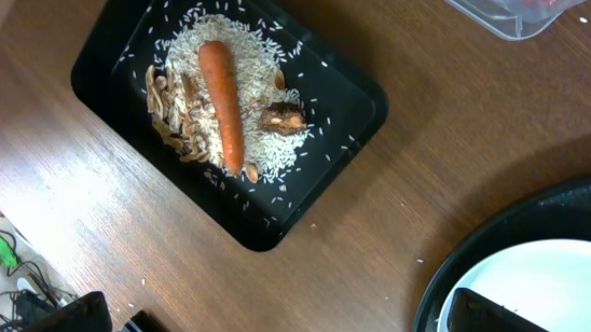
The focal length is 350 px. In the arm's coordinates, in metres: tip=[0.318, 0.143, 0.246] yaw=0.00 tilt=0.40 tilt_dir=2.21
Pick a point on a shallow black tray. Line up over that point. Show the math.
Shallow black tray: pixel (117, 55)
Where the gripper would land: (346, 185)
Offset right in the picture: about -0.245 m
Offset up in the picture: about 0.130 m
Picture right, in the arm's axes = (cos(yaw), sin(yaw)) = (cos(0.00), sin(0.00)) = (1.000, 0.000)
Picture up, in the arm's axes = (-sin(yaw), cos(yaw)) = (0.000, 1.000)
Move = offset right * picture right + offset up * picture up = -0.245 * (1.000, 0.000) + 0.130 * (0.000, 1.000) = (-0.245, 0.130) m
New position = tip + move = (0.318, 0.143) + (-0.245, 0.130) = (0.073, 0.273) m
Distance to move = sqrt((-0.245)^2 + 0.130^2) = 0.277 m
Lined up before moving (within 0.02 m)? 0.277 >= 0.02, so no
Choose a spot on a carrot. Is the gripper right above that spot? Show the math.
Carrot: pixel (215, 59)
Where the gripper would land: (346, 185)
Offset right in the picture: about -0.119 m
Offset up in the picture: about 0.114 m
Picture right, in the arm's axes = (cos(yaw), sin(yaw)) = (cos(0.00), sin(0.00)) = (1.000, 0.000)
Picture up, in the arm's axes = (-sin(yaw), cos(yaw)) = (0.000, 1.000)
Move = offset right * picture right + offset up * picture up = -0.119 * (1.000, 0.000) + 0.114 * (0.000, 1.000) = (-0.119, 0.114) m
New position = tip + move = (0.318, 0.143) + (-0.119, 0.114) = (0.199, 0.257) m
Distance to move = sqrt((-0.119)^2 + 0.114^2) = 0.165 m
Lined up (within 0.02 m)? 0.165 >= 0.02, so no
